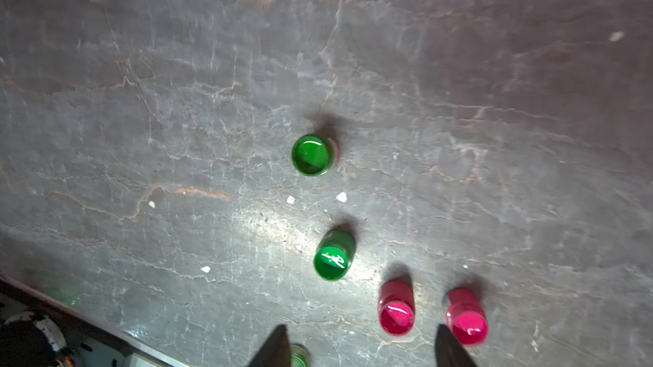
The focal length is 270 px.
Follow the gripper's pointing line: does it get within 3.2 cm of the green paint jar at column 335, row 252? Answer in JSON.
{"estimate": false}

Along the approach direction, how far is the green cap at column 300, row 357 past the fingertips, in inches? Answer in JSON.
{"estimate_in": 4.3}

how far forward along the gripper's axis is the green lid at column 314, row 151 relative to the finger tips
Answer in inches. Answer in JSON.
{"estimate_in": 5.4}

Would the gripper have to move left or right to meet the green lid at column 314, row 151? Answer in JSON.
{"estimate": "left"}

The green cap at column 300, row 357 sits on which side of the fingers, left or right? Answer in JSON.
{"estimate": "left"}

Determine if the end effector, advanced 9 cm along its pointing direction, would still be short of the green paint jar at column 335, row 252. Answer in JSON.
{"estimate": true}

